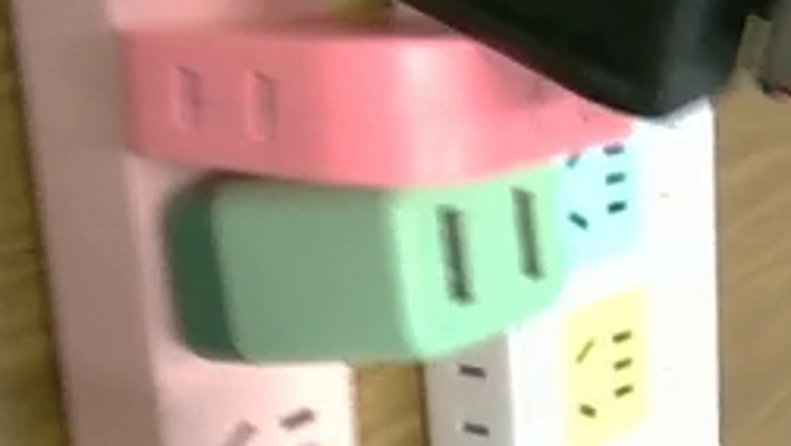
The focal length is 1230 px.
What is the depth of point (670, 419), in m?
0.294
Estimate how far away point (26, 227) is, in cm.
19.8
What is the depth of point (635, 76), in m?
0.126
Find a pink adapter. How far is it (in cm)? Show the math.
Position in the image: (397, 98)
Endpoints: (376, 23), (376, 183)
Span in the image = 183 − 23 = 160 px
Actual span ≈ 1.9 cm
Distance from the camera = focal length × actual span ÷ span in the image = 1230 × 1.9 ÷ 160 = 14.6 cm
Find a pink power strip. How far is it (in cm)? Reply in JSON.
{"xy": [186, 438], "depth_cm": 19.1}
